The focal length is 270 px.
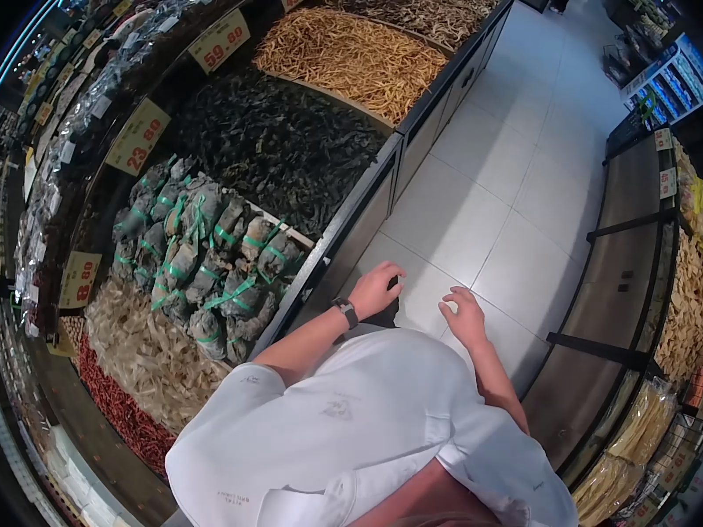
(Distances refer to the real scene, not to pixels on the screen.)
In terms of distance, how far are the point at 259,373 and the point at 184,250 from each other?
37.1 centimetres

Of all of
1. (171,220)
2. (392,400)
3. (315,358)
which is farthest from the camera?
(171,220)

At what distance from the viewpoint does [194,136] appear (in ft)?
1.98

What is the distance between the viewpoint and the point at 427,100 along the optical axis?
0.70 m

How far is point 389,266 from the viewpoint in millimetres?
566

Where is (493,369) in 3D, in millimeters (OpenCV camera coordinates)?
(288, 215, 464)

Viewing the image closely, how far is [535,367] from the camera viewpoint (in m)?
1.32

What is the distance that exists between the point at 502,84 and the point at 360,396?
2307 millimetres

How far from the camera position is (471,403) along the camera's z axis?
10.78 inches

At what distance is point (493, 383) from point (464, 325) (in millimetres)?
141

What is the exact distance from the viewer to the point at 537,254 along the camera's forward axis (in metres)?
1.47

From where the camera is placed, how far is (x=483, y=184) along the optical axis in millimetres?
1531

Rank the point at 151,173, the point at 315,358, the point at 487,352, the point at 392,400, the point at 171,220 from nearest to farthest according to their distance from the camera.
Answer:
the point at 392,400 < the point at 315,358 < the point at 487,352 < the point at 171,220 < the point at 151,173

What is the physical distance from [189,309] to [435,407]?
2.016ft

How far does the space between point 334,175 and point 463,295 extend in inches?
17.21

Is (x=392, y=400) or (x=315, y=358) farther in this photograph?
(x=315, y=358)

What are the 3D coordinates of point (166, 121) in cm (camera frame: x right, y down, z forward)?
(-57.8, -44.7, 60.6)

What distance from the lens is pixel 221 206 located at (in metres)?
0.57

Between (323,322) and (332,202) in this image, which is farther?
(332,202)

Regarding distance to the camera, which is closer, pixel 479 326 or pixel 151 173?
pixel 479 326

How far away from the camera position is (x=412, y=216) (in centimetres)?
150.9

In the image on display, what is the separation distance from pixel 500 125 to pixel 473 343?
177.9 centimetres

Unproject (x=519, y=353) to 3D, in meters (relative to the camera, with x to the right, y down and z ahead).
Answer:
(1.033, 0.553, 1.358)
